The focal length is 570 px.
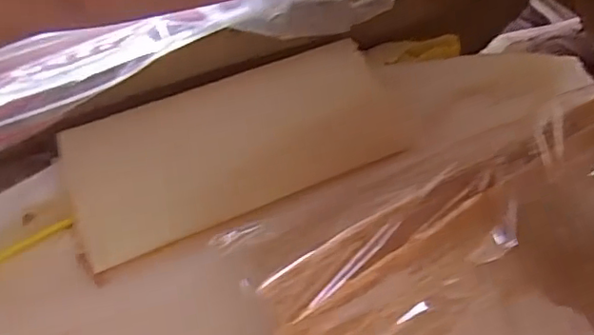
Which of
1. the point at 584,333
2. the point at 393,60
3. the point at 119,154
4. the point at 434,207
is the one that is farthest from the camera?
the point at 393,60

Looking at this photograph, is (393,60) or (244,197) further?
(393,60)

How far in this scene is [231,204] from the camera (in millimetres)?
369

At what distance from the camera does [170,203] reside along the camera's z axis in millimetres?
364

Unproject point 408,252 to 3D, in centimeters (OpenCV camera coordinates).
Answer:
(5.7, 4.3, 29.1)

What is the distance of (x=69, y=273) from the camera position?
13.49 inches

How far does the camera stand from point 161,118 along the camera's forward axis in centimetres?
38.6

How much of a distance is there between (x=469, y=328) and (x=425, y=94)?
0.196 metres

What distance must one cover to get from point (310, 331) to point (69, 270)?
0.161 meters

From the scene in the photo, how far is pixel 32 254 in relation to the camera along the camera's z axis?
349mm

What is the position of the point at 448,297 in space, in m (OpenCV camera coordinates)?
(0.074, 0.063, 0.279)

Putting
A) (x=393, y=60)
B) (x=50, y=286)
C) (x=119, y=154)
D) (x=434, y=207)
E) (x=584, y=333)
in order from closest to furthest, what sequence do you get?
(x=584, y=333)
(x=434, y=207)
(x=50, y=286)
(x=119, y=154)
(x=393, y=60)

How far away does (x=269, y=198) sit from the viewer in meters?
0.375

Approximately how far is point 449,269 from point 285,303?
8.3cm

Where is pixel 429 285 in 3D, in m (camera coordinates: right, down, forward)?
(0.065, 0.058, 0.282)

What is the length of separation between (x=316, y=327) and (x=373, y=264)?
43mm

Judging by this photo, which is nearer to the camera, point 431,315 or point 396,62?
point 431,315

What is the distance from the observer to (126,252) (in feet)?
1.149

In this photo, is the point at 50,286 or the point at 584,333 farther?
the point at 50,286

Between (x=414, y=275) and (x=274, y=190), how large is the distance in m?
0.123

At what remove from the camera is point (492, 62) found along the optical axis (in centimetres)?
44.7

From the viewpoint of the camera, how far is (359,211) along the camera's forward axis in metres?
0.358

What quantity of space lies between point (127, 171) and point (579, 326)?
273mm
